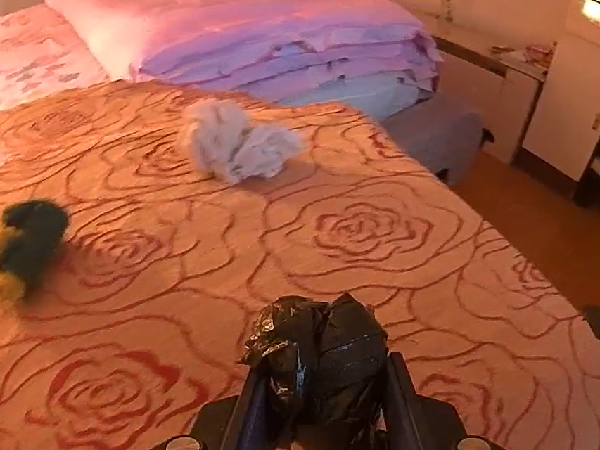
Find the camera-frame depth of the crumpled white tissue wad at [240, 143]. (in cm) ~27.5 cm
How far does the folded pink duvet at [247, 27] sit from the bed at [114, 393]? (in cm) ~76.3 cm
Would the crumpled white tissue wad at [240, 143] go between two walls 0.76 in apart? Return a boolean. false
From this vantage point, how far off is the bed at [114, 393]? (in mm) ~169 mm
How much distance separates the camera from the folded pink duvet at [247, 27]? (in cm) ~73.6 cm
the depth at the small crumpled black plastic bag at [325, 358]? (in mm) ~107 mm
